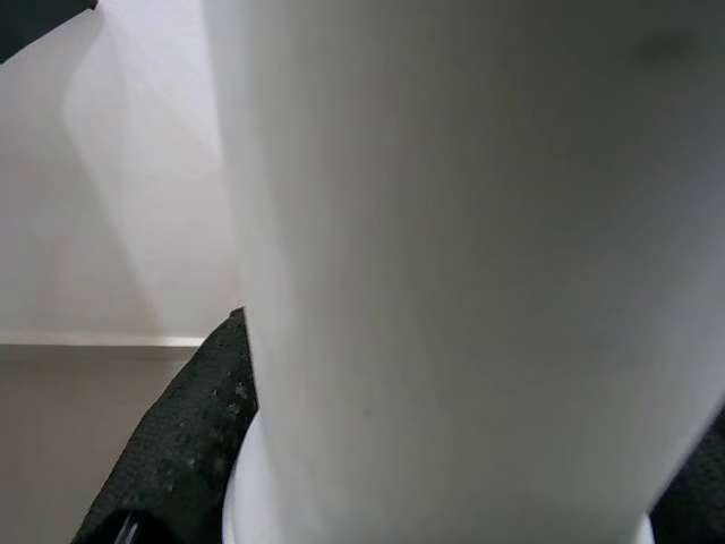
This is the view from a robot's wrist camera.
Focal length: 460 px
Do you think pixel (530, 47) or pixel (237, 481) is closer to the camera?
Pixel (530, 47).
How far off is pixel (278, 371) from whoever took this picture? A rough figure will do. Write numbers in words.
Seven centimetres.
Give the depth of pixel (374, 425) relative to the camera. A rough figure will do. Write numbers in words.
Six centimetres.
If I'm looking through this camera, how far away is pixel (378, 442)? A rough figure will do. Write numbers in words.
Six centimetres.
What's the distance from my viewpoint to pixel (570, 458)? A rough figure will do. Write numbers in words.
Six centimetres.
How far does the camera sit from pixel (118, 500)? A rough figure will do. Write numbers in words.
Six centimetres.
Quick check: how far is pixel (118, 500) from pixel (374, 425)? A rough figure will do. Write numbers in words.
Three centimetres.
